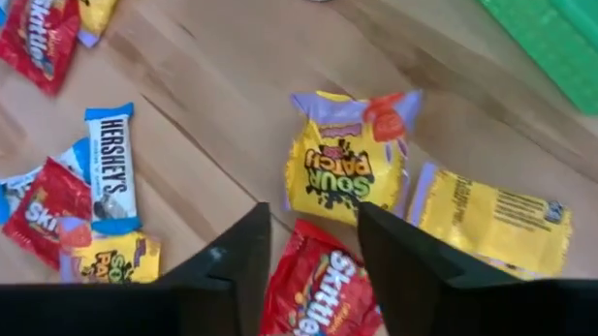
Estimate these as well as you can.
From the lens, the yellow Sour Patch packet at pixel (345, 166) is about 17 cm away.
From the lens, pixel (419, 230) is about 8 cm away.
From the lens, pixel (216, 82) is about 21 cm away.
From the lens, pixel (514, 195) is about 16 cm away.
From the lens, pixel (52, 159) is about 22 cm away.
